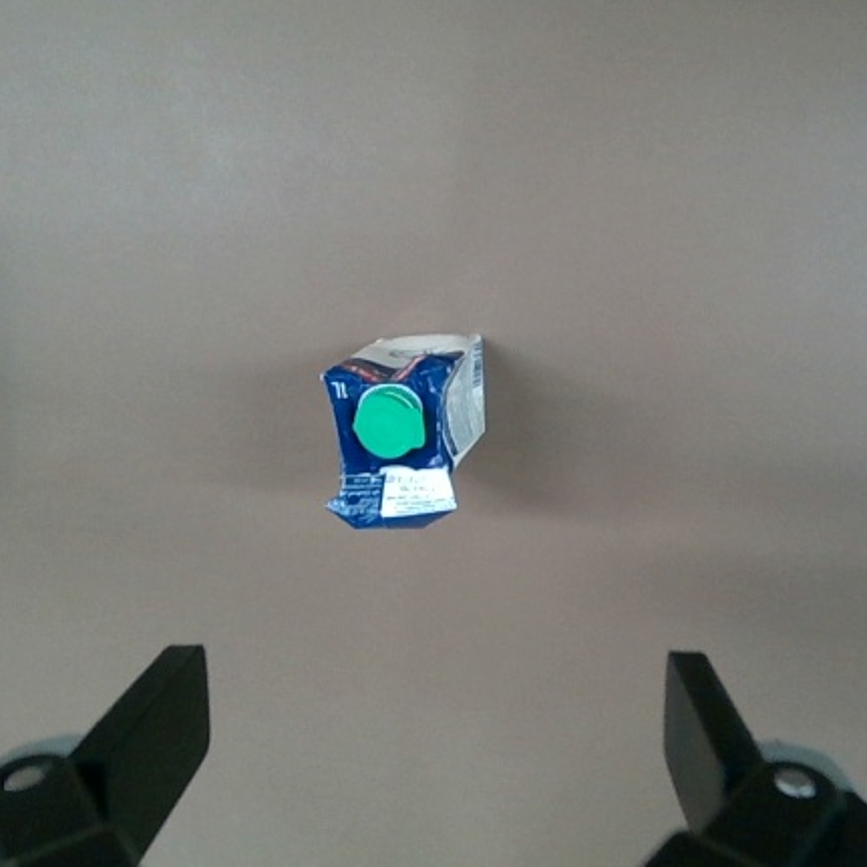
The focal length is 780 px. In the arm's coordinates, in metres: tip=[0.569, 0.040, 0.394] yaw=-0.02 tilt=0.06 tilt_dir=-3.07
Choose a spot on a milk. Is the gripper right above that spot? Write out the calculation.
Milk: at (401, 431)
Where the gripper would land: (506, 404)
Offset right in the image ≈ -0.042 m
Offset up in the image ≈ 0.016 m (measured parallel to the ground, though from here the point appears below the landing spot)
Image right, in the arm's axes = (cos(yaw), sin(yaw)) = (cos(-0.02), sin(-0.02)) = (1.000, -0.020)
Image up, in the arm's axes = (-sin(yaw), cos(yaw)) = (0.020, 1.000)
Move = offset right × image right + offset up × image up = -0.042 × (1.000, -0.020) + 0.016 × (0.020, 1.000) = (-0.042, 0.017) m
New position = tip + move = (0.569, 0.040) + (-0.042, 0.017) = (0.527, 0.057) m
Length of the move = √((-0.042)² + 0.017²) = 0.045 m
Lined up (within 0.02 m)? 0.045 ≥ 0.02, so no
